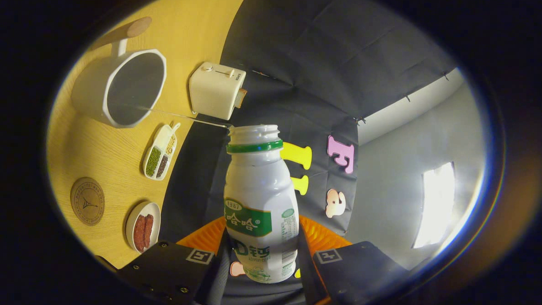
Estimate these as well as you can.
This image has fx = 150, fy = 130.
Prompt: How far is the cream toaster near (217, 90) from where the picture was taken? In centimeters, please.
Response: 43.9 centimeters

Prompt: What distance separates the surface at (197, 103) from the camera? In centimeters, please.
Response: 50.6 centimeters

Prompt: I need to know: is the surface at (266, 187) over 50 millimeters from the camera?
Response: yes

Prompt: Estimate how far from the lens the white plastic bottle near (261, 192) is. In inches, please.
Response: 3.4 inches

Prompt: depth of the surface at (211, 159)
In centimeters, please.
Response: 77.0 centimeters

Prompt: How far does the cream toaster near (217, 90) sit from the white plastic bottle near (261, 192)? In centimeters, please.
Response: 47.4 centimeters

